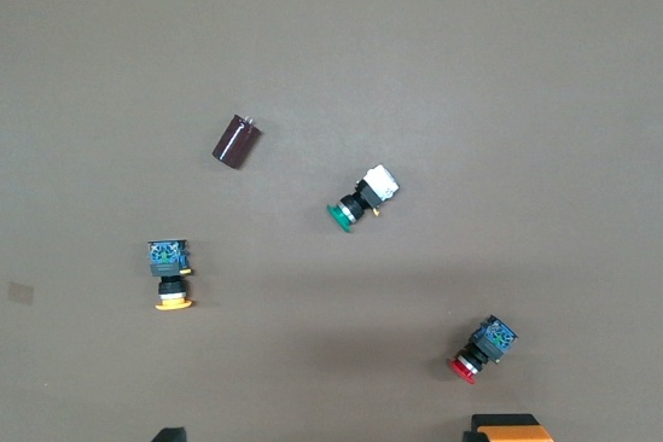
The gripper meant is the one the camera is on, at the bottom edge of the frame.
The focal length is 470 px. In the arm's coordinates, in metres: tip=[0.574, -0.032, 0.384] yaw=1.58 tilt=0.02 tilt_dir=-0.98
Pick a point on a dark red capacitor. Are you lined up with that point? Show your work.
Dark red capacitor: at (233, 147)
Spot straight below the gripper: (352, 280)
Gap right in the picture ≈ -0.125 m
Gap up in the picture ≈ 0.150 m
Picture right, in the arm's axes = (cos(yaw), sin(yaw)) = (cos(1.58), sin(1.58)) = (-0.009, 1.000)
Picture up, in the arm's axes = (-sin(yaw), cos(yaw)) = (-1.000, -0.009)
Move = gap right × picture right + gap up × picture up = -0.125 × (-0.009, 1.000) + 0.150 × (-1.000, -0.009) = (-0.149, -0.126) m
New position = tip + move = (0.574, -0.032) + (-0.149, -0.126) = (0.425, -0.158) m
Length of the move = √((-0.149)² + (-0.126)²) = 0.195 m
Lined up (within 0.02 m)? 0.195 ≥ 0.02, so no
